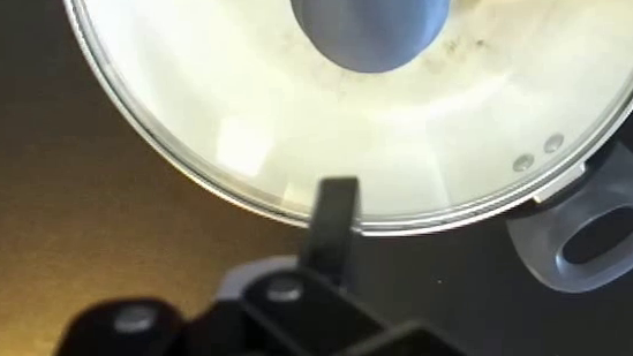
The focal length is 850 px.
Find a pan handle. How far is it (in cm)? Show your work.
Position in the image: (622, 186)
Edge pixels: (572, 193), (626, 272)
Span in pixels = √((626 − 572)² + (272 − 193)²) = 96 px
Real span ≈ 4.9 cm
Distance from the camera = focal length × real span ÷ span in pixels = 850 × 4.9 ÷ 96 = 43.4 cm
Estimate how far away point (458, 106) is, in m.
0.451
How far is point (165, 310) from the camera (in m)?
0.111
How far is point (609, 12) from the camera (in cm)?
39.2
